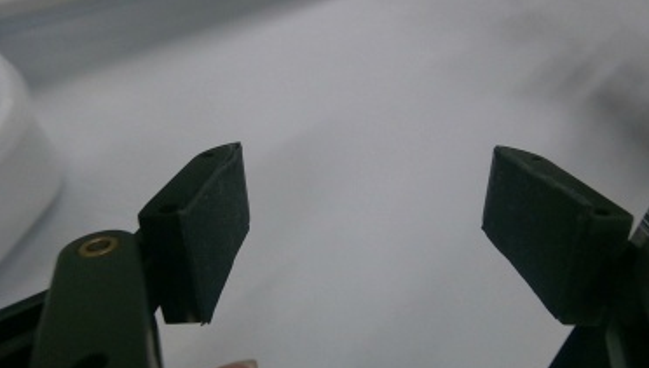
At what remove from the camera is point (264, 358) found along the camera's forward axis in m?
0.164

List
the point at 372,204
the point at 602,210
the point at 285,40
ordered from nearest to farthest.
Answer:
the point at 602,210
the point at 372,204
the point at 285,40

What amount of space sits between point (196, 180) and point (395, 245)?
14.1 centimetres

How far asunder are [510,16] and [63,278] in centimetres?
37.4

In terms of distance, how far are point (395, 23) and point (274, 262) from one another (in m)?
0.201

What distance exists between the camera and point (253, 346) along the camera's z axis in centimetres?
16.5

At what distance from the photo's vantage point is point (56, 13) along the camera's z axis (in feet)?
0.668

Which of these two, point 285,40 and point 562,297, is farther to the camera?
point 285,40

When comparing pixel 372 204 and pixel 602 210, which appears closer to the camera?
pixel 602 210

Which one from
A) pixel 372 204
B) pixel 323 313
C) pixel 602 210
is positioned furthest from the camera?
pixel 372 204

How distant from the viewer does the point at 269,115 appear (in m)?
0.216

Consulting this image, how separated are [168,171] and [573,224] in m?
0.169

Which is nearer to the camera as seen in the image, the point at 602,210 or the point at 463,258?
the point at 602,210

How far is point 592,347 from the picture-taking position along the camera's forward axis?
8.25 inches

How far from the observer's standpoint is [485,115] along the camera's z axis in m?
0.265

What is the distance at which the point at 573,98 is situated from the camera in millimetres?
302

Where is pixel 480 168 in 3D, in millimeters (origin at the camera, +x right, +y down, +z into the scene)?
(103, -10, 244)

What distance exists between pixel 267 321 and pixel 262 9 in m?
0.193

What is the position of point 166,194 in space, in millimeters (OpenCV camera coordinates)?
(-32, 2, 79)

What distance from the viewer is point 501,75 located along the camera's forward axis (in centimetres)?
28.9

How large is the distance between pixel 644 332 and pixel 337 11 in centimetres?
25.8

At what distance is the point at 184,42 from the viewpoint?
0.220 meters

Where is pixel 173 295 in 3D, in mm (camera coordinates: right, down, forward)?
(-30, 22, 77)
